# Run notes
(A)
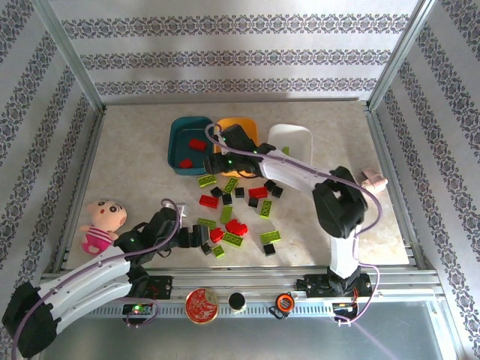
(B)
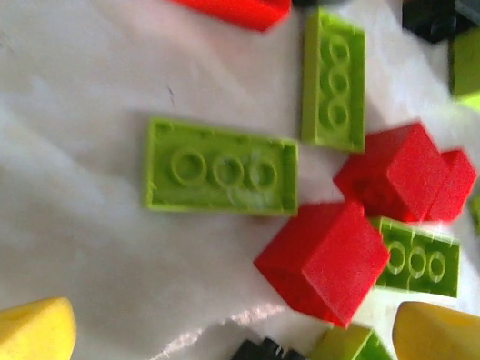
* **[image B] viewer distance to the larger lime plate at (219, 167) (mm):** 138
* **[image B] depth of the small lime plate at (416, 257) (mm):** 180
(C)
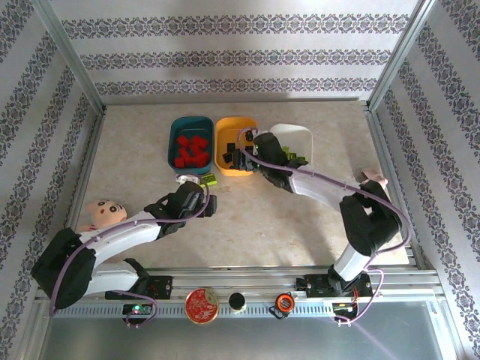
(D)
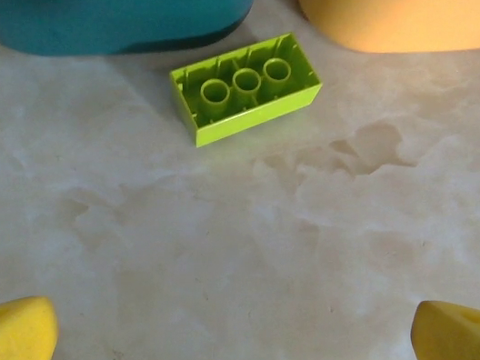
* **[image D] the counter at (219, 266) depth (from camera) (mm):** 159
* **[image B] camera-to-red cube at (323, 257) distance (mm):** 132
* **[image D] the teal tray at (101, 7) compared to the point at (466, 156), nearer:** teal tray at (101, 7)
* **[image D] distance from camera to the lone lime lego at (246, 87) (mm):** 173
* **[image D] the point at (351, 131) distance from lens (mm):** 188
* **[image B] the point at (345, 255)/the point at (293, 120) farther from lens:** point at (293, 120)
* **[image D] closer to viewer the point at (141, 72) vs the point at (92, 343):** point at (92, 343)
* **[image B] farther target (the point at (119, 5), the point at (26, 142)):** point at (119, 5)
